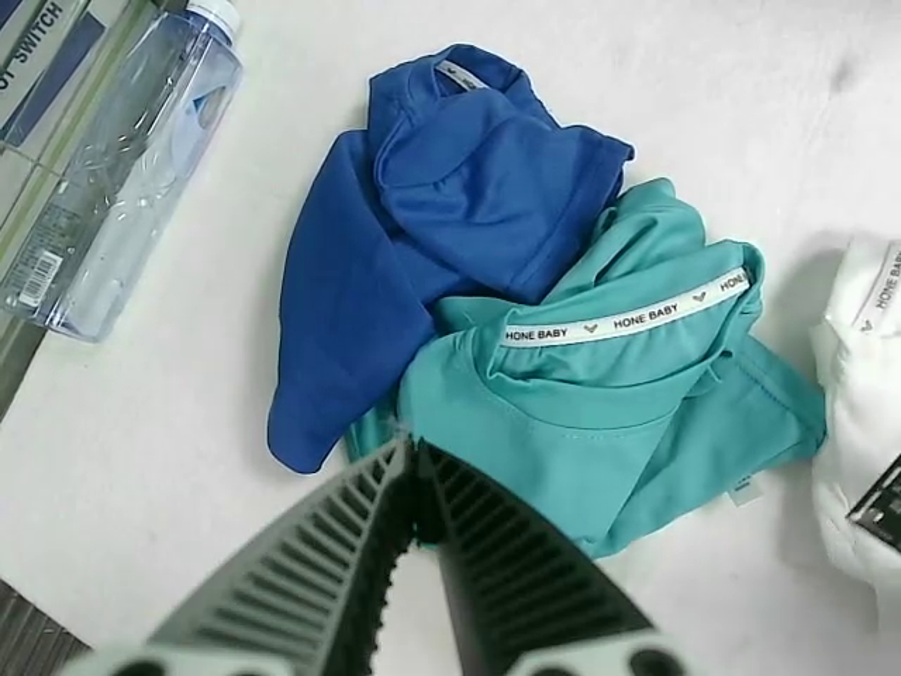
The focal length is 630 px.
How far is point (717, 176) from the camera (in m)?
0.34
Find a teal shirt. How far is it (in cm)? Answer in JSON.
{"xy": [620, 409], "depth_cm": 27.6}
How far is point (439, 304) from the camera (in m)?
0.32
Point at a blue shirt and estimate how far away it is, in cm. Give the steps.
Pixel: (424, 240)
Edge pixels: (292, 469), (528, 80)
Apparent span = √((528 − 292)² + (469 − 80)²) = 455 px
Real span ≈ 24.3 cm
Distance = focal length × real span ÷ apparent span = 630 × 24.3 ÷ 455 = 33.6 cm
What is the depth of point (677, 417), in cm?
30.2
